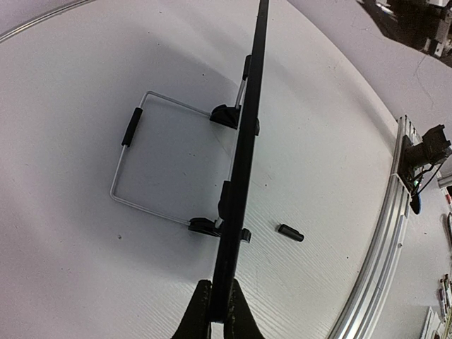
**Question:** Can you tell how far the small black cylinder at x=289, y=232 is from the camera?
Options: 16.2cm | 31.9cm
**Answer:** 31.9cm

